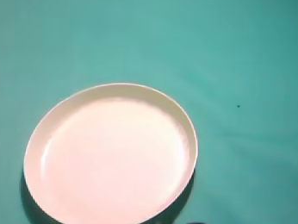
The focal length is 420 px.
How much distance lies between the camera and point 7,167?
48.2cm

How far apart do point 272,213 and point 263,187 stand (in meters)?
0.031

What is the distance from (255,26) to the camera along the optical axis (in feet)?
1.905

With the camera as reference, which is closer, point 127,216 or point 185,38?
point 127,216

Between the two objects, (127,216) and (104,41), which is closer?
(127,216)

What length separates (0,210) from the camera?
451 mm

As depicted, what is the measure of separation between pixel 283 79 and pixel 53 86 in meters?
0.290

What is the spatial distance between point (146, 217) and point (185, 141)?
9.7 centimetres

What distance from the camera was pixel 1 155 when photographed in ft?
1.617

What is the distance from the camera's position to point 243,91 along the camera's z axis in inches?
20.30

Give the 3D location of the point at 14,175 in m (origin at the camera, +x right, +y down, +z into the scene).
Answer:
(-0.147, 0.070, 0.475)

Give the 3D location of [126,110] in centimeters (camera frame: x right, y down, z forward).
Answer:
(-2.7, -0.1, 51.3)

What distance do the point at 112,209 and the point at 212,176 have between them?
0.365ft

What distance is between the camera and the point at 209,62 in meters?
0.550

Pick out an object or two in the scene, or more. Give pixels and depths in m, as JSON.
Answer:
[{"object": "plate", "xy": [112, 155], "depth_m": 0.477}]

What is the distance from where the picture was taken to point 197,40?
0.576 m

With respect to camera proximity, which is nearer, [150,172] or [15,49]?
[150,172]

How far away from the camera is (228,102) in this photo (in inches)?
20.00
